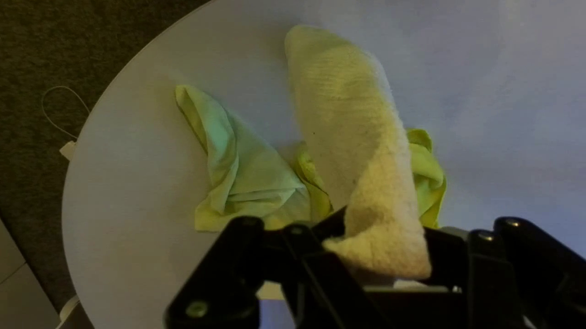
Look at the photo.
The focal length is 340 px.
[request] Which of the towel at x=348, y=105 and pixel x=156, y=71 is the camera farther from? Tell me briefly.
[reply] The more distant is pixel x=156, y=71.
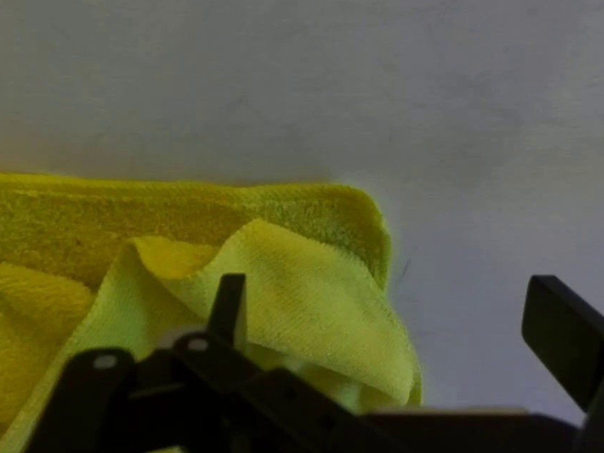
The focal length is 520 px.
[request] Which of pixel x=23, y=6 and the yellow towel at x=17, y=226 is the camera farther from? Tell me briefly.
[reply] The more distant is the yellow towel at x=17, y=226.
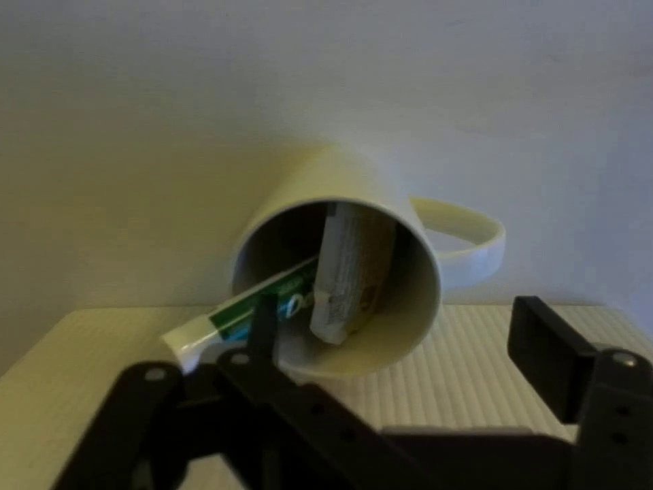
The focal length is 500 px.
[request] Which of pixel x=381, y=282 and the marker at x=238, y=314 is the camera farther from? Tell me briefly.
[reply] The more distant is pixel x=381, y=282.
